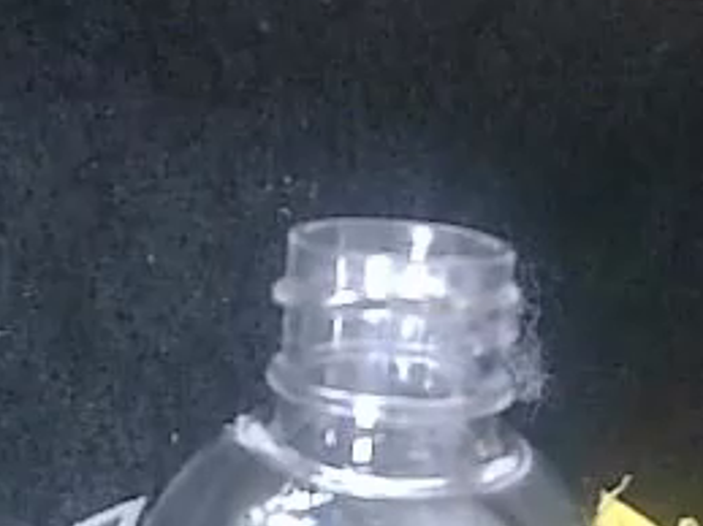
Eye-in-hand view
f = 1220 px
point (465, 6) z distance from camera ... 16.0 cm
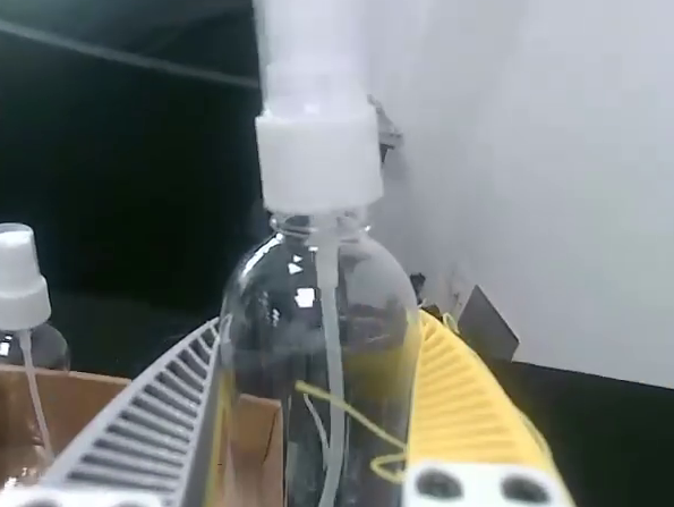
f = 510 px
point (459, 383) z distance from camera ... 10.3 cm
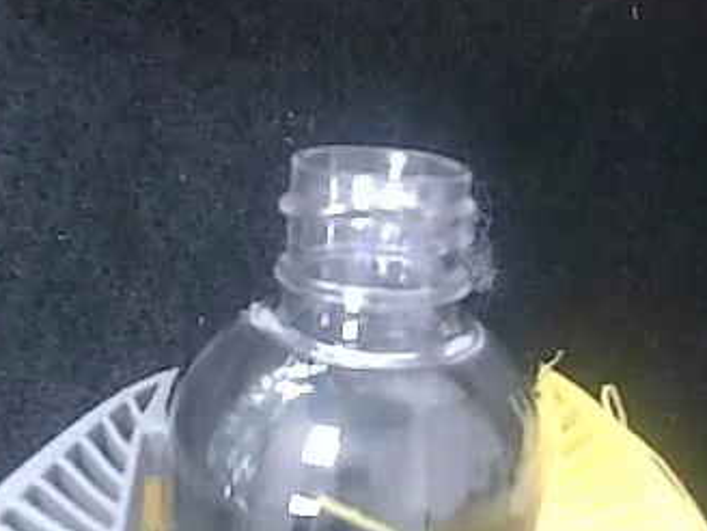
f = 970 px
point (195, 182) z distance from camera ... 15.5 cm
